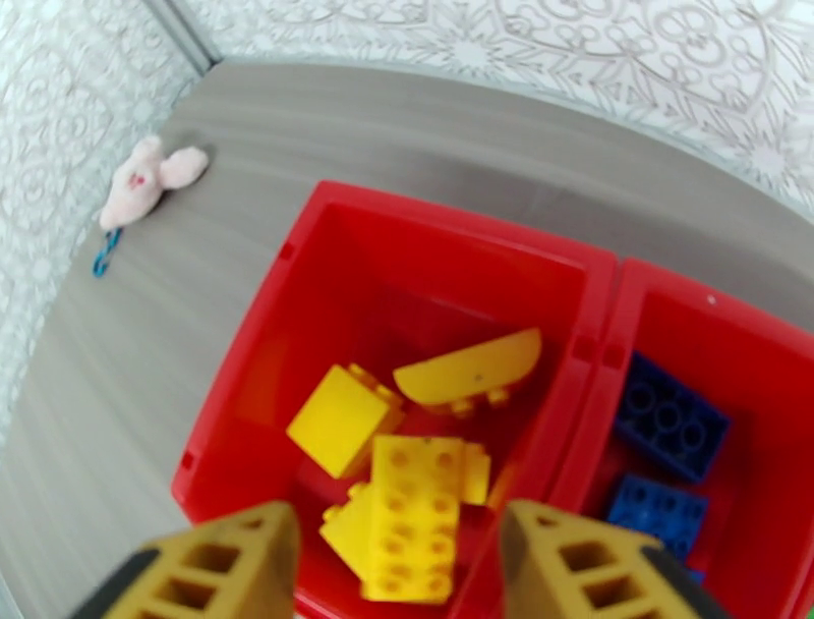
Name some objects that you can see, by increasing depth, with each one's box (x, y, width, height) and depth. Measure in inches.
1. blue toy brick: [606, 474, 101, 88], 5.2 in
2. yellow curved toy block: [362, 436, 124, 168], 5.8 in
3. blue toy brick: [615, 352, 115, 131], 6.0 in
4. yellow toy brick: [461, 443, 29, 62], 6.2 in
5. yellow toy brick: [319, 483, 52, 98], 6.2 in
6. yellow curved toy block: [394, 328, 148, 88], 6.7 in
7. yellow toy brick: [287, 364, 117, 115], 6.8 in
8. red plastic bin: [172, 182, 446, 437], 8.7 in
9. pink plush toy: [99, 135, 110, 96], 10.9 in

